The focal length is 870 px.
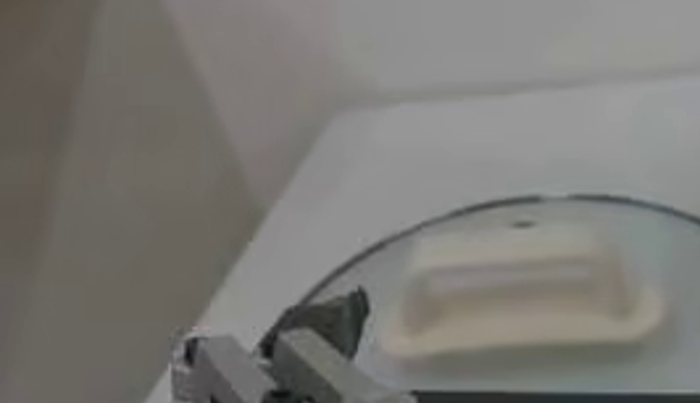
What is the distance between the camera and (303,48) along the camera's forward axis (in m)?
0.754

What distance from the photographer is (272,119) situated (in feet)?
2.628

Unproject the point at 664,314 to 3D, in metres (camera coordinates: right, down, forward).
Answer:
(0.160, 0.058, 0.429)

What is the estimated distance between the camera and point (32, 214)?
3.103 feet

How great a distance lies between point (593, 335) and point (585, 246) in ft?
0.133

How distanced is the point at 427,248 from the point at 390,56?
0.341 metres

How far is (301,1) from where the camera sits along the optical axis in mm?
731

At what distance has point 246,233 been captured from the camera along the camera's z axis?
877 mm

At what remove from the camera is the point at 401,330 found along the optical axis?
425 mm

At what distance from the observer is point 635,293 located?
404mm

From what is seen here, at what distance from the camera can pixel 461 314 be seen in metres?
0.417

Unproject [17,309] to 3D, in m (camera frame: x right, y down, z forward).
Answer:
(-0.349, 0.111, 1.026)

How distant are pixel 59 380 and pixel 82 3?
1.519ft

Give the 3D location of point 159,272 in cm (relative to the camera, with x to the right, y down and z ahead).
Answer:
(-18.6, 6.8, 93.6)

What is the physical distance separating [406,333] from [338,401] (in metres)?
0.267

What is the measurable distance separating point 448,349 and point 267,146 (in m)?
0.440

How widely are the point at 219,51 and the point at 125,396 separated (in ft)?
1.485

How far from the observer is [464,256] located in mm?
408
